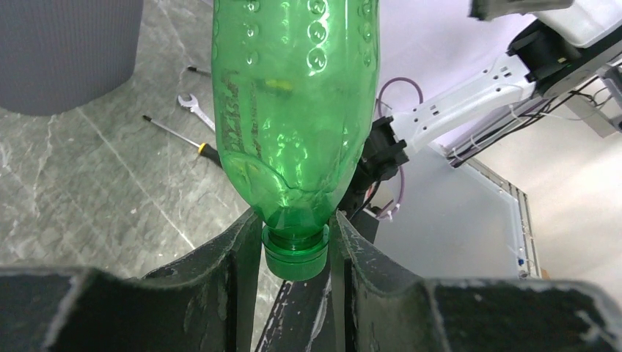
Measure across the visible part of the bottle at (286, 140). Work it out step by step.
Physical size: about 5.5 cm
Opposite edges: (216, 140), (364, 140)
Size in the image = 364 - 216 = 148 px
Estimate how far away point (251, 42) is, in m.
0.096
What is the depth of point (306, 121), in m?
0.102
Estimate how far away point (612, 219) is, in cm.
103.2
